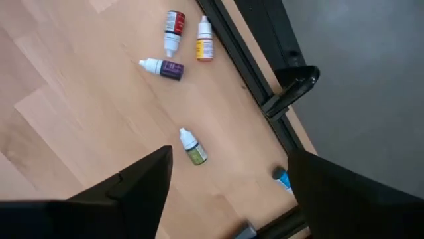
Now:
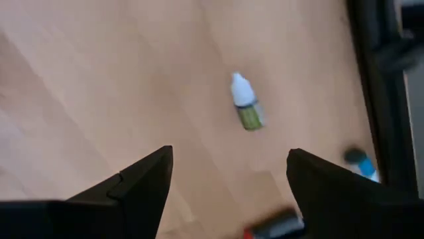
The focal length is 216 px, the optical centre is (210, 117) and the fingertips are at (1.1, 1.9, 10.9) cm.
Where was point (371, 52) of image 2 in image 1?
[262, 105]
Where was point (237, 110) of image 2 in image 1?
[187, 153]
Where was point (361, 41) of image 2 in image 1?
[255, 99]
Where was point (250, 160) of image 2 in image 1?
[205, 187]
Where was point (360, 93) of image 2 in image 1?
[270, 129]
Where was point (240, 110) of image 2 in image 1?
[189, 152]
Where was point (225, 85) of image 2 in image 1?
[176, 138]
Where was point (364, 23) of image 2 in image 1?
[253, 89]
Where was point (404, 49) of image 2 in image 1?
[278, 100]
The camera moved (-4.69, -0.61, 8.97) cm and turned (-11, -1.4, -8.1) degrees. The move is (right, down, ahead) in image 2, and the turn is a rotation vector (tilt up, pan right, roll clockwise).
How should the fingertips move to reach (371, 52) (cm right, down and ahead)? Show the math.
Match in image 1: (262, 105)
Lens distortion: small
Corrected for the turn = (262, 105) rotated by (11, 1.4, 8.1) degrees = (273, 71)
Shift in x = 273 - 371 = -98 px
Pixels from centre = 273 - 210 = 63 px
Depth = (focal length * move right - pixels from centre * move ahead) / shift = (216 * (-4.69) - 63 * 8.97) / (-98) = (-1013.04 - 565.11) / (-98) = -1578.15 / (-98) = 16.1 cm
Right of the camera = (x - centre x) * depth / focal length = (371 - 210) * 16.1 / 216 = 12.0 cm
Down from the camera = (y - centre y) * depth / focal length = (52 - 117) * 16.1 / 216 = -4.8 cm
From the fingertips = (right, down, depth) - fingertips = (12.0, -4.8, 16.1) - (1.1, 1.9, 10.9) = (10.9, -6.7, 5.2) cm
Between the fingers? no
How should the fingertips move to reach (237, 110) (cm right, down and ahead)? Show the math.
Match in image 1: (187, 153)
Lens distortion: small
Corrected for the turn = (187, 153) rotated by (11, 1.4, 8.1) degrees = (191, 108)
Shift in x = 191 - 237 = -46 px
Pixels from centre = 191 - 210 = -19 px
Depth = (focal length * move right - pixels from centre * move ahead) / shift = (216 * (-4.69) - (-19) * 8.97) / (-46) = (-1013.04 - (-170.43)) / (-46) = -842.61 / (-46) = 18.3 cm
Right of the camera = (x - centre x) * depth / focal length = (237 - 210) * 18.3 / 216 = 2.3 cm
Down from the camera = (y - centre y) * depth / focal length = (110 - 117) * 18.3 / 216 = -0.6 cm
From the fingertips = (right, down, depth) - fingertips = (2.3, -0.6, 18.3) - (1.1, 1.9, 10.9) = (1.2, -2.5, 7.4) cm
Between the fingers? no
